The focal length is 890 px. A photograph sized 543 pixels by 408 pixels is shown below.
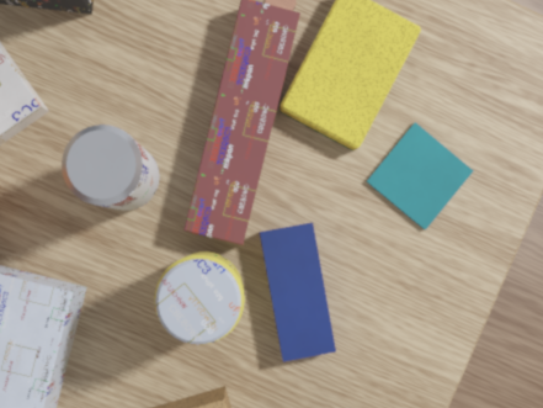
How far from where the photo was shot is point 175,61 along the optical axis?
2.362ft

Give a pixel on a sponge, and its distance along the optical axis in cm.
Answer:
(350, 69), 70.0 cm

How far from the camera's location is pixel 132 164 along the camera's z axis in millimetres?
582

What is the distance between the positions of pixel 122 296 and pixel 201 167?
0.125m

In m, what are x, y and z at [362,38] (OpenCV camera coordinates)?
(0.071, -0.129, 0.702)

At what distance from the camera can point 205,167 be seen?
68.3cm

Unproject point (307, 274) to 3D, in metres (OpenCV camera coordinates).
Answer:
(0.028, 0.055, 0.694)

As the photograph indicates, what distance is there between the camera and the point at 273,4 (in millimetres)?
723

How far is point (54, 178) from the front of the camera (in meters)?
0.713

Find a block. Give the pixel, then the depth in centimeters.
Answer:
(297,291), 69.3 centimeters

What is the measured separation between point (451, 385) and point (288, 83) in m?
0.279

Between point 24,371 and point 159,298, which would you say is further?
point 24,371

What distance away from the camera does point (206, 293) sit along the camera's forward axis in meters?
0.591

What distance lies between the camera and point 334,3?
0.704 meters

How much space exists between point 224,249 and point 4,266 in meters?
0.175

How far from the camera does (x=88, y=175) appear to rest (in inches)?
22.87

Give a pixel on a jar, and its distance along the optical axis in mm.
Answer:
(200, 298), 591 mm

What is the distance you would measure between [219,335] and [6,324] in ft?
0.551
